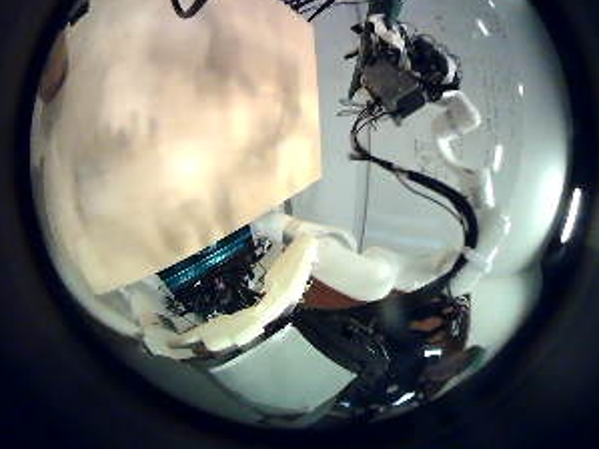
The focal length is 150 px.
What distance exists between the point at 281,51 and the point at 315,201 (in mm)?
1262

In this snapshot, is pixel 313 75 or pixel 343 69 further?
pixel 343 69

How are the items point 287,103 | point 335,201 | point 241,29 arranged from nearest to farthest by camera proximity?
point 241,29 → point 287,103 → point 335,201

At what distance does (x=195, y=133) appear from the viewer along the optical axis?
0.774 ft

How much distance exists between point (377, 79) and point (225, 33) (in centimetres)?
38.1

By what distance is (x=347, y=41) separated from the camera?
481 millimetres

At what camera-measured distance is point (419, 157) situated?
2.488 feet

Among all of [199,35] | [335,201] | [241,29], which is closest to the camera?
[199,35]

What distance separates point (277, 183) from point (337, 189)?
87.9 centimetres

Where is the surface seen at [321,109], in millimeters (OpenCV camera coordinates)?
(173, -855, 917)

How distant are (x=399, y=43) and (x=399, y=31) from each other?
1.32 inches

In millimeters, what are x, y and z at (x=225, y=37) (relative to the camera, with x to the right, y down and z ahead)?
(-194, -397, 140)

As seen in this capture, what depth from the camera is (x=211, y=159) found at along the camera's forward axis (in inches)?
11.50

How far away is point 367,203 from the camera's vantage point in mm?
1190

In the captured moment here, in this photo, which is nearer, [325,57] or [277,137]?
[277,137]

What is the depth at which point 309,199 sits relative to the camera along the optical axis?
4.892ft

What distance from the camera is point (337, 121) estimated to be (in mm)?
921

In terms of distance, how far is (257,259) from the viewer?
0.621m

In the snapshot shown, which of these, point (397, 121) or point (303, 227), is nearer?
point (397, 121)

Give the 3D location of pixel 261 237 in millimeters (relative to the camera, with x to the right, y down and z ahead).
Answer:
(-131, 50, 556)

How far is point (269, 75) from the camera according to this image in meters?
0.290

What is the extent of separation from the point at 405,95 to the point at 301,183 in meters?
0.544

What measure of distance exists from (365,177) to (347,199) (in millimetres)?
259
